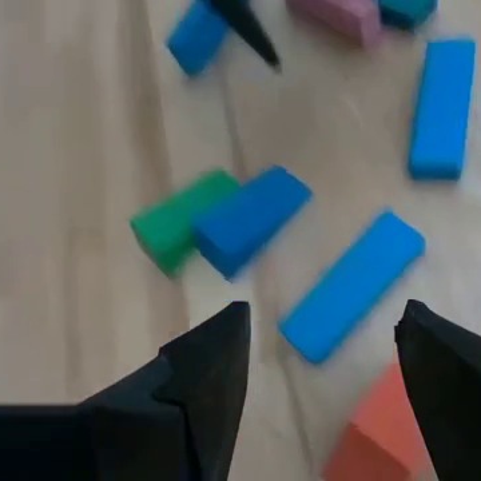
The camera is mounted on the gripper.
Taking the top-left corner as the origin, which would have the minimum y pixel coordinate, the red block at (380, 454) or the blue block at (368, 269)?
The blue block
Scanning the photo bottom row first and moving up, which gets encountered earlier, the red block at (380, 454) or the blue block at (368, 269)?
The red block
